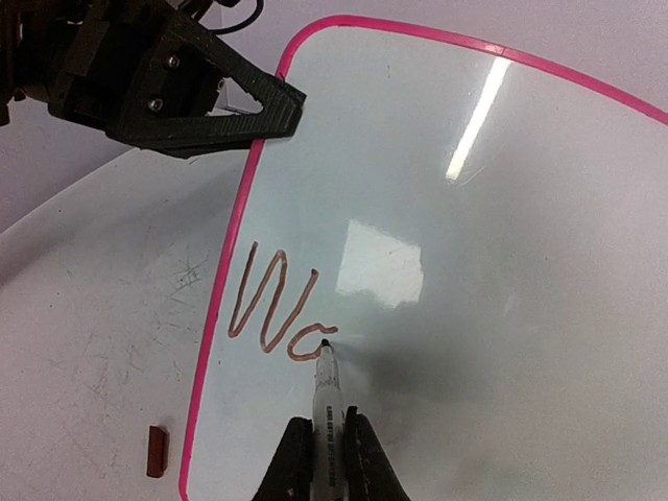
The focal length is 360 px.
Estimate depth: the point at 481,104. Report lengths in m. 0.125
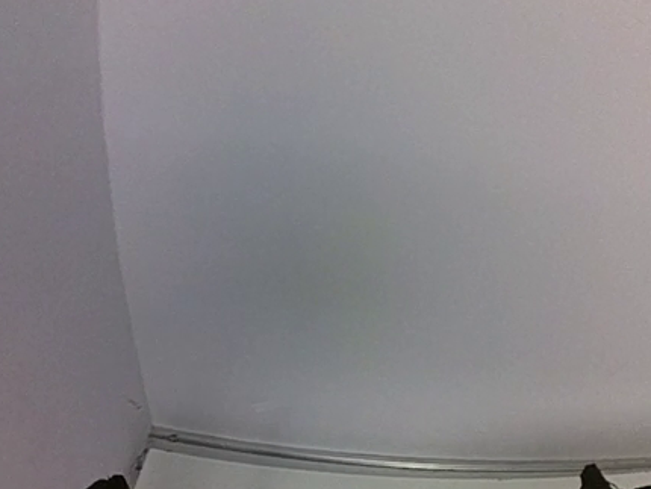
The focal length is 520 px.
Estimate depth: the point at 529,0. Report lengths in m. 0.417
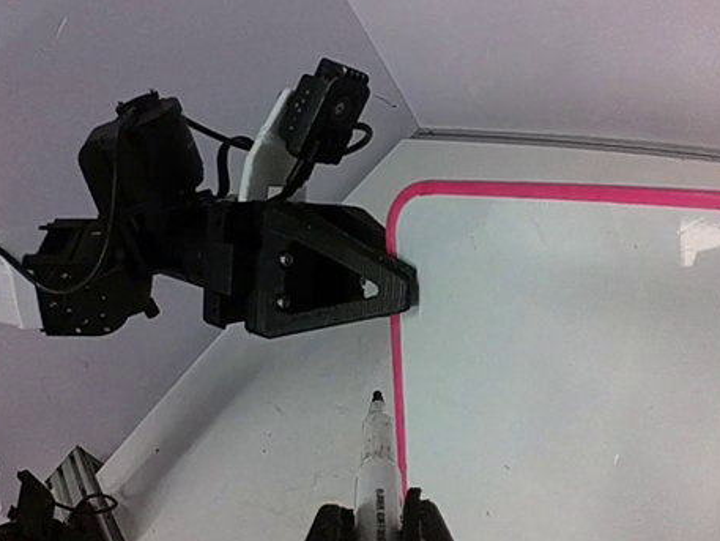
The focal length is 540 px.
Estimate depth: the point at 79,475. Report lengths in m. 0.645
